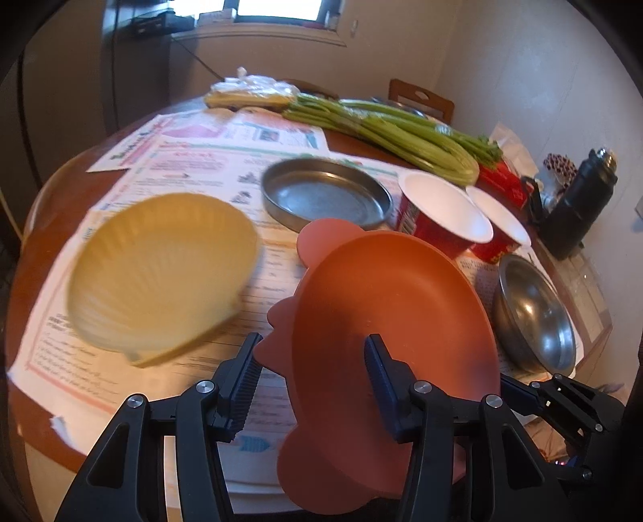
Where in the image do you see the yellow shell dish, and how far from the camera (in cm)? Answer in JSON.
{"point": [161, 273], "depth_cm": 15.7}
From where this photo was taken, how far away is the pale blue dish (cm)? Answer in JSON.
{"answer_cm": null}
